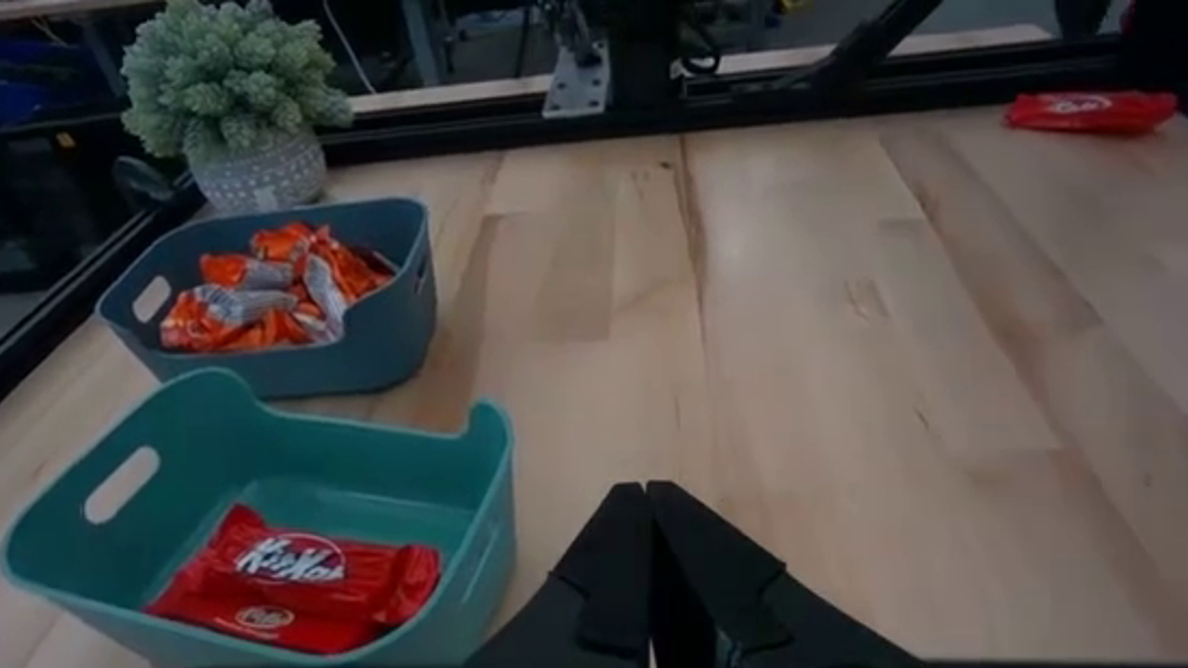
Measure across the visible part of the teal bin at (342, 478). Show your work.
Real span ≈ 16.4 cm
Edges: (15, 525), (514, 513)
Span in the image = √((514 - 15)² + (525 - 513)²) = 499 px
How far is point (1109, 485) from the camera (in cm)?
25.3
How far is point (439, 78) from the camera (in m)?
2.473
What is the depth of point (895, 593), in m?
0.231
